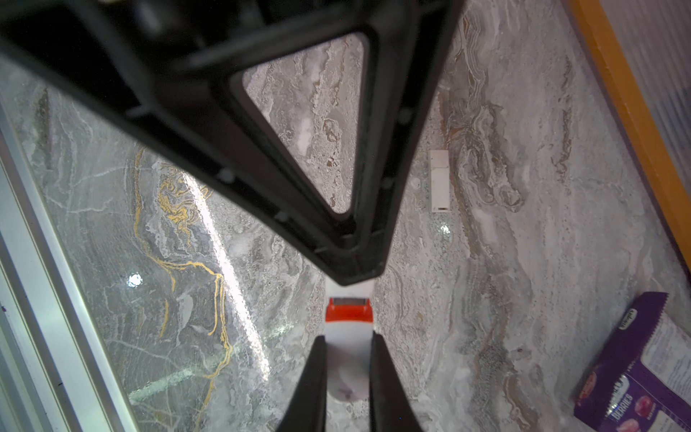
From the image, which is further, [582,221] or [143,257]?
[582,221]

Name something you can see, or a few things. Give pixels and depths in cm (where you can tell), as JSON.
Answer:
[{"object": "usb drive", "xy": [349, 356], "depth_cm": 7.9}, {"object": "separate white stick", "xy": [440, 181], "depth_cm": 22.9}, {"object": "white cover", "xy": [347, 290]}]

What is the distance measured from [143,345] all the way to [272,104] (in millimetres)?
229

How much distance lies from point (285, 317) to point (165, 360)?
10.8 cm

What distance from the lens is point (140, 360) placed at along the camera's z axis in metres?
0.210

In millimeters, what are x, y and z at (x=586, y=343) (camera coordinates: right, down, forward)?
(242, 123, 243)

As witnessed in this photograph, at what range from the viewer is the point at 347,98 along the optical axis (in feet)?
0.758

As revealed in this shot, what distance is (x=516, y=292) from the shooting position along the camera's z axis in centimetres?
23.9

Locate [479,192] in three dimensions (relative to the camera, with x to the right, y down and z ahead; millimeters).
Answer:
(132, -18, 239)

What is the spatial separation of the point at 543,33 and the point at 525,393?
13.33 inches

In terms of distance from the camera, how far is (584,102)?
251mm

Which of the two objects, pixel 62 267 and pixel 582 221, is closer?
pixel 62 267

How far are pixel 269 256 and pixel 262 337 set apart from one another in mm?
67

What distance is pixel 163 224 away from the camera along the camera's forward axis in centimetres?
21.5

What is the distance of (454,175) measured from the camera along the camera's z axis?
0.238 metres

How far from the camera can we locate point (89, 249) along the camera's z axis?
21.0 cm

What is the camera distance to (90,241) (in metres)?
0.210
